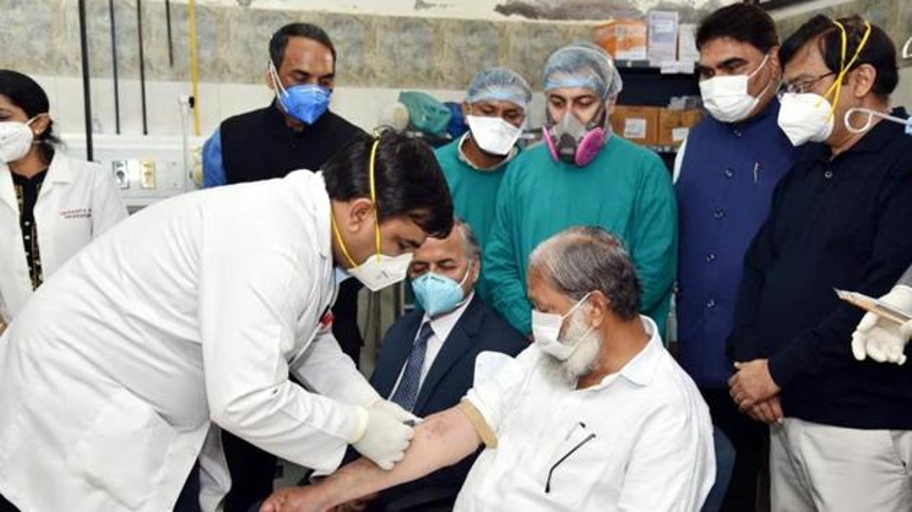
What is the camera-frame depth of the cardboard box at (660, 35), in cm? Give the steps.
Opposite edges: (661, 10), (661, 67)
Actual size across the view ≈ 28.7 cm
Size in the image = 67 - 10 = 57 px
Focal length ≈ 790 px
Depth = focal length * actual size / size in the image = 790 * 28.7 / 57 = 397.8 cm
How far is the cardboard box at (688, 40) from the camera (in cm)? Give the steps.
Opposite edges: (693, 23), (692, 63)
Actual size across the view ≈ 20.5 cm
Size in the image = sqrt((693 - 692)^2 + (63 - 23)^2) = 40 px
Depth = focal length * actual size / size in the image = 790 * 20.5 / 40 = 404.9 cm
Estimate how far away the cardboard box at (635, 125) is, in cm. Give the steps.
Opposite edges: (611, 123), (659, 123)
Actual size across the view ≈ 24.3 cm
Size in the image = 659 - 611 = 48 px
Depth = focal length * actual size / size in the image = 790 * 24.3 / 48 = 399.9 cm
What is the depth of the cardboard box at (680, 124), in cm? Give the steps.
Opposite edges: (658, 116), (701, 116)
Actual size across the view ≈ 21.6 cm
Size in the image = 701 - 658 = 43 px
Depth = focal length * actual size / size in the image = 790 * 21.6 / 43 = 396.8 cm
